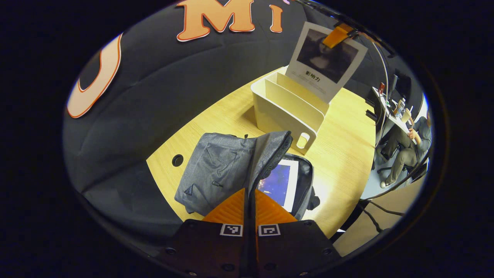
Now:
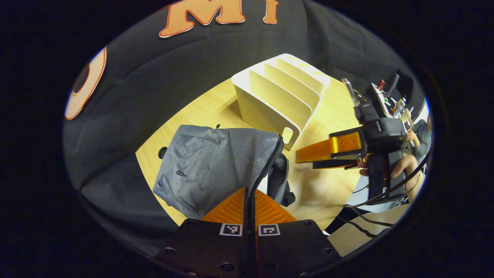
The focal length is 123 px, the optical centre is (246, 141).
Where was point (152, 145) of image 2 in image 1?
[164, 152]
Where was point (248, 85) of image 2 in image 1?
[264, 93]
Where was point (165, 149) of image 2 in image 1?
[180, 157]
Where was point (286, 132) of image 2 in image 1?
[302, 138]
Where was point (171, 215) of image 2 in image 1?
hidden
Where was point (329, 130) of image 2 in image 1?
[337, 135]
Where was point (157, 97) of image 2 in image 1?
[172, 103]
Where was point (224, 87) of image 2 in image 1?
[236, 96]
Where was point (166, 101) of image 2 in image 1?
[180, 108]
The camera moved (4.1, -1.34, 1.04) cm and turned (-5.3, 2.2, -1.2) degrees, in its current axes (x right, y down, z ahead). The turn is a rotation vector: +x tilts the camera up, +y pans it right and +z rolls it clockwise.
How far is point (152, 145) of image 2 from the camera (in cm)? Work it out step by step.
In image 1: (164, 152)
Lens distortion: too large to triangulate
Depth by eye: about 40.1 cm
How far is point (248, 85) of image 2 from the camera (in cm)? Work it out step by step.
In image 1: (264, 93)
Lens distortion: too large to triangulate
Depth by eye: about 34.8 cm
